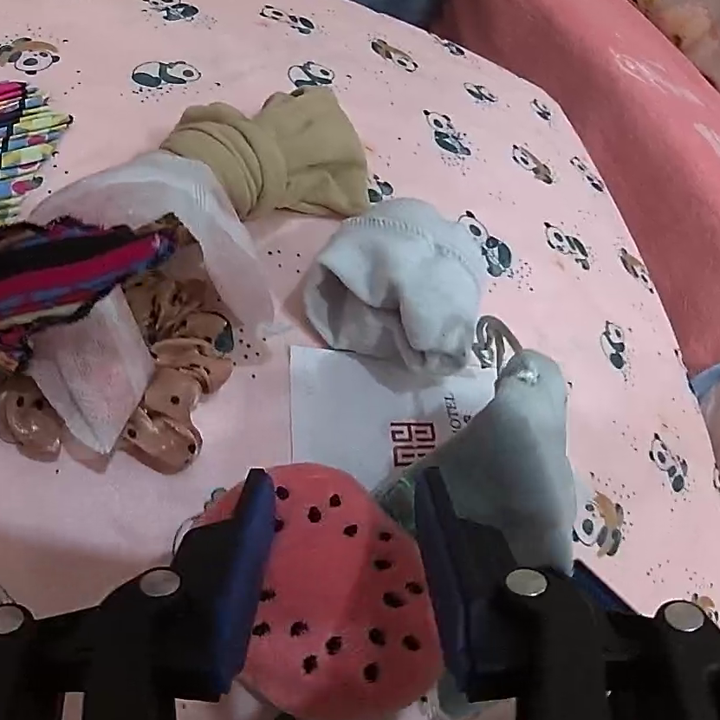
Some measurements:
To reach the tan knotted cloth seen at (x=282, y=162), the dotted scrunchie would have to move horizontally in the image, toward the right.
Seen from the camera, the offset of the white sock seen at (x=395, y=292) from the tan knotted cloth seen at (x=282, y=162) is 35 millimetres to the right, 43 millimetres down and 6 millimetres back.
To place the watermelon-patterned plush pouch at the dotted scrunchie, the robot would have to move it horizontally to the left in the image.
